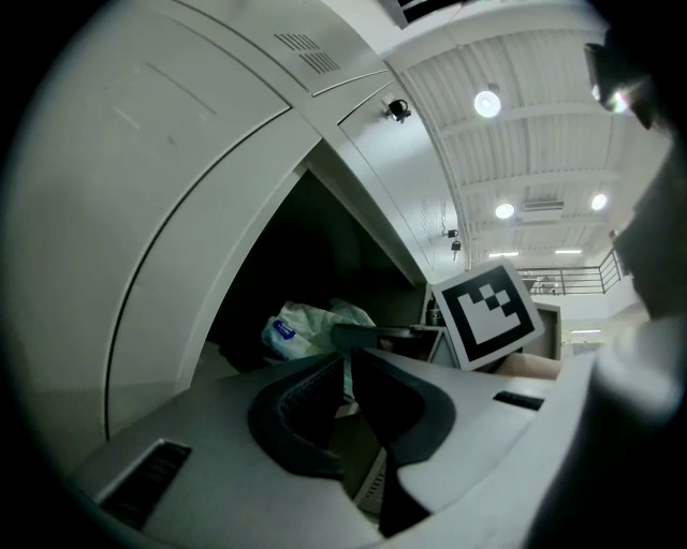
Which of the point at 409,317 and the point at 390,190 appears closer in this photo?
the point at 390,190

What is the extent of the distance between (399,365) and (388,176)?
18.1 centimetres

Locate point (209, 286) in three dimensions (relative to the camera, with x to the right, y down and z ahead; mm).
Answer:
(-57, 6, 57)

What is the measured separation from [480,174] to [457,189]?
2.568 ft

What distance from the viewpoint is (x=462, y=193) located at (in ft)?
11.85

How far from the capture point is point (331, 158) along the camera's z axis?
11.0 cm

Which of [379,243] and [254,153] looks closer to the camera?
[254,153]

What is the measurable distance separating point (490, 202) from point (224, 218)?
5.61m

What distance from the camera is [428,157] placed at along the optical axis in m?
0.33

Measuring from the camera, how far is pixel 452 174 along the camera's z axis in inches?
125.88

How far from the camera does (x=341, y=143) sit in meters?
0.11

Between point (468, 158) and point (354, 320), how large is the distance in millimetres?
4997

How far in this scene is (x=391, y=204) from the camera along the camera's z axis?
164mm

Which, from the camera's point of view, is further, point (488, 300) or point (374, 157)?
point (374, 157)

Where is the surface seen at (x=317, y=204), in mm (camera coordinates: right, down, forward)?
(-30, -72, 161)

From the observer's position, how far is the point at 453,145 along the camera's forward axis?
282.7cm

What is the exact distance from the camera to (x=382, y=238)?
179 millimetres
